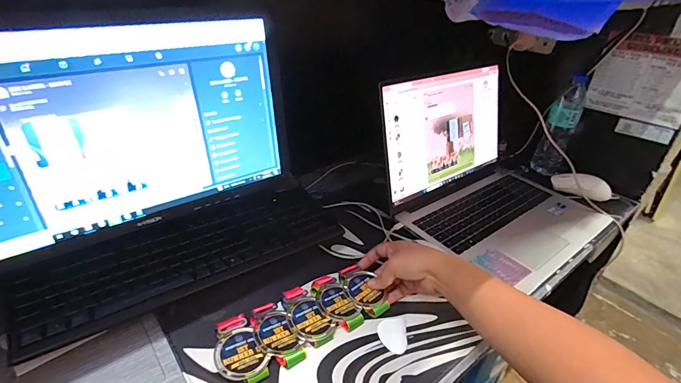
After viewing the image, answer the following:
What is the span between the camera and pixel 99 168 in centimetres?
44.4

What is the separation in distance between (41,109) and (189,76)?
160 millimetres

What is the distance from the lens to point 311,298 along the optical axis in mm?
489

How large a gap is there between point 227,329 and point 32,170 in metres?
0.279

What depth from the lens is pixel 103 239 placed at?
0.536 meters

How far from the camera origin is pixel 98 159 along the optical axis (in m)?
0.441

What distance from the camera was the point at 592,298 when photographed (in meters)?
1.395

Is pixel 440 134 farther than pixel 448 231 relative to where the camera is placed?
Yes

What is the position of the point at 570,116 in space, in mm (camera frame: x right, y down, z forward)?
(486, -157, 777)

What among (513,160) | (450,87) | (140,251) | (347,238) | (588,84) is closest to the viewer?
(140,251)

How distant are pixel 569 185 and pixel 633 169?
22.1 cm

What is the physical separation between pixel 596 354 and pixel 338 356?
0.863 feet

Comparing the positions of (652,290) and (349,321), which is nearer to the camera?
(349,321)

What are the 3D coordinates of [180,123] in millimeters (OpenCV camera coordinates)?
(-211, -89, 486)

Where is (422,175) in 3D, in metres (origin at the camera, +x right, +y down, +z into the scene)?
(0.157, -0.031, 0.707)

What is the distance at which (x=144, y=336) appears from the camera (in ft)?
1.487

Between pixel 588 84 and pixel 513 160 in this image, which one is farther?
pixel 513 160

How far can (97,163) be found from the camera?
44.2 centimetres

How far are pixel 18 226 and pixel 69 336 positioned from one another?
13.6 cm

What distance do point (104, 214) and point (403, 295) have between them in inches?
16.00

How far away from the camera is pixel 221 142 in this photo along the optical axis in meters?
0.528

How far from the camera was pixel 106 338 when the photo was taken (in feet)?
1.461

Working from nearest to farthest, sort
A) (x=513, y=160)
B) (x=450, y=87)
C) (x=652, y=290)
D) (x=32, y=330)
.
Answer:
(x=32, y=330)
(x=450, y=87)
(x=513, y=160)
(x=652, y=290)
